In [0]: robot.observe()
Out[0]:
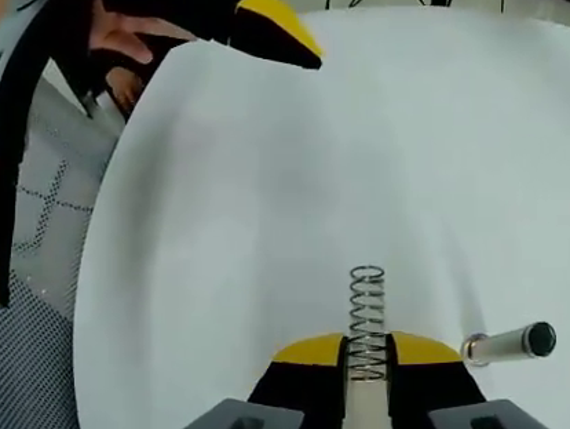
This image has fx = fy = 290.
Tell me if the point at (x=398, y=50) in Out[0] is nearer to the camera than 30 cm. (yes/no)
yes
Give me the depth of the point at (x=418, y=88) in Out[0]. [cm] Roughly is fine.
That's 19 cm.
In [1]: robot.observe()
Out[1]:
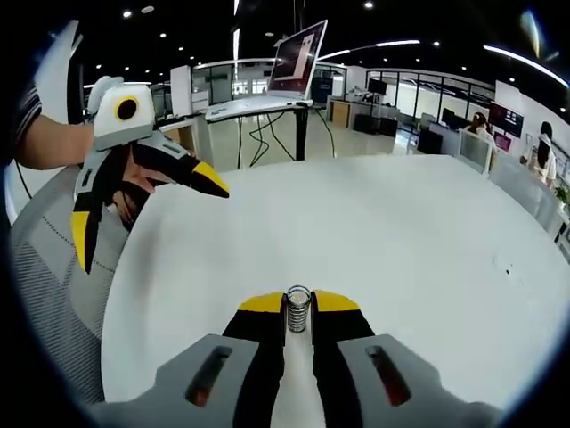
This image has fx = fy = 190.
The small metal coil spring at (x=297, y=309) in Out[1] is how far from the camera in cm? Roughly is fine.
Somewhere near 11 cm.
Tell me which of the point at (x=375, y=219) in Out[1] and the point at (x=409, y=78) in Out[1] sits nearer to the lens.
Looks like the point at (x=375, y=219) in Out[1].
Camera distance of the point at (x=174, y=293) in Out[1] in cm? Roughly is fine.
I'd say 17 cm.
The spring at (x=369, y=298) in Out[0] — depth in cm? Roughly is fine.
Maybe 13 cm.
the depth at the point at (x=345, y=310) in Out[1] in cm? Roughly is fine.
8 cm, roughly.
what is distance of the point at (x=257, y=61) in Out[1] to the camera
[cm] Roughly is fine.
It's 411 cm away.
